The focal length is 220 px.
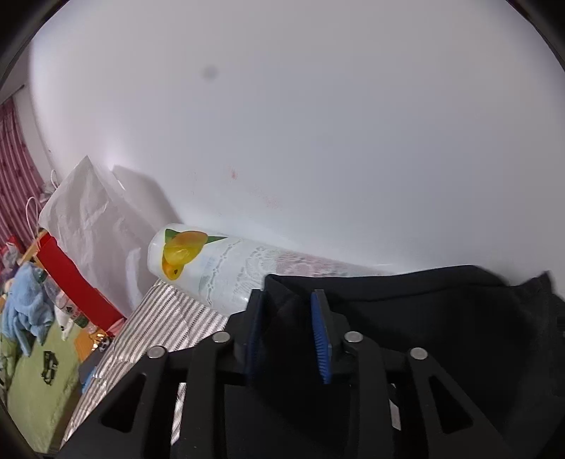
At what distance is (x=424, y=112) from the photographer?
8.2cm

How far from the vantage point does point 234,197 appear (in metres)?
0.166

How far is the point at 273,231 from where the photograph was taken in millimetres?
166

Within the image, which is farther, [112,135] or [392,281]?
[112,135]

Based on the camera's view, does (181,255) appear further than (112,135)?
No

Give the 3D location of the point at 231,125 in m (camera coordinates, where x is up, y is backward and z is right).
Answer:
(0.073, -0.128, -0.034)

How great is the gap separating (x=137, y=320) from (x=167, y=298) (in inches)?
1.70

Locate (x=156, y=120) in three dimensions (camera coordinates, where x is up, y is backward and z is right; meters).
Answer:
(0.100, -0.145, -0.109)

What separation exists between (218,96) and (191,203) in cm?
10.4

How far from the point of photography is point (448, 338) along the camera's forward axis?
98 millimetres

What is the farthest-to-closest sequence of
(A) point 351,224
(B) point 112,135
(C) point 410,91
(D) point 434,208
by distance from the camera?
(B) point 112,135
(A) point 351,224
(D) point 434,208
(C) point 410,91

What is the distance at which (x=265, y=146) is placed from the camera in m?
0.130

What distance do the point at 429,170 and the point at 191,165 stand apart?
0.173 m

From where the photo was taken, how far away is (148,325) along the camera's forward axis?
6.26 inches

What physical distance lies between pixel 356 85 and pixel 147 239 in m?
0.246

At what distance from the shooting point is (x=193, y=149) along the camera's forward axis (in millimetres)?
152

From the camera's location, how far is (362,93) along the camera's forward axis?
0.089 metres
